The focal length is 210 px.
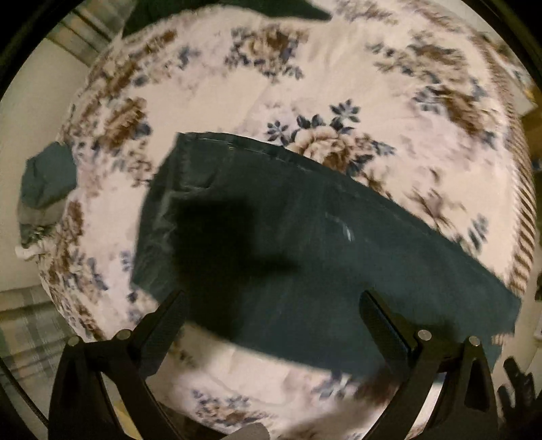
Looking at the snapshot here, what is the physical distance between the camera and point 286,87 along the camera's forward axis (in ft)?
1.170

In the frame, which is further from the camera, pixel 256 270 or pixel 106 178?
pixel 106 178

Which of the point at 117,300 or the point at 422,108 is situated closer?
the point at 422,108

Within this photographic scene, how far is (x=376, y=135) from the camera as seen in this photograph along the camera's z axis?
0.322 metres

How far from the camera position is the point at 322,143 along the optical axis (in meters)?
0.338

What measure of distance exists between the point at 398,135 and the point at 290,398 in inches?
23.05

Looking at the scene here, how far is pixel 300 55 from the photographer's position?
13.99 inches

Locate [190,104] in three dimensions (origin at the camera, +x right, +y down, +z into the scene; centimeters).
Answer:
(-19.4, -28.7, 38.5)

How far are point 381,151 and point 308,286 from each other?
269mm

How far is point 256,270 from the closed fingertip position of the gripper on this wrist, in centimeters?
21.4

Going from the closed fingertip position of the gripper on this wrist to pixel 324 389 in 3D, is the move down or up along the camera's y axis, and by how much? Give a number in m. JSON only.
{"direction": "down", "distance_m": 0.298}

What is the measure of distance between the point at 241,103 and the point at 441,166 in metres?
0.425

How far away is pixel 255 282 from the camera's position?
0.340 meters

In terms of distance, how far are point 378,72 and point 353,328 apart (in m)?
0.539

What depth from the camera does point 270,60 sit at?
0.363m

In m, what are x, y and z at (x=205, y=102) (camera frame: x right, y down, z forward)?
(-0.155, -0.282, 0.381)

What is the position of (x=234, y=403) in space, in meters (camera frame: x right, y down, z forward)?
(-0.100, 0.428, 0.369)

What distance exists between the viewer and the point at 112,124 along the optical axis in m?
0.407

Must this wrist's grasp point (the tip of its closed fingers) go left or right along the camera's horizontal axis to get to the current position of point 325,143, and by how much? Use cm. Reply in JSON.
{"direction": "right", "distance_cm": 8.9}

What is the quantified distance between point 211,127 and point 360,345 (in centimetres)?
50.9

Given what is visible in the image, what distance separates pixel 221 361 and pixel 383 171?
19.11 inches

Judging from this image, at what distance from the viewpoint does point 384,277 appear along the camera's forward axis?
0.312 meters

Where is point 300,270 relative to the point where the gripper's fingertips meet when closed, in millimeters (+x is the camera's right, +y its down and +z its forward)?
(43, 32, 200)

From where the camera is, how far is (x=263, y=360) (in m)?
0.344

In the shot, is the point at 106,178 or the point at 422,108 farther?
the point at 106,178
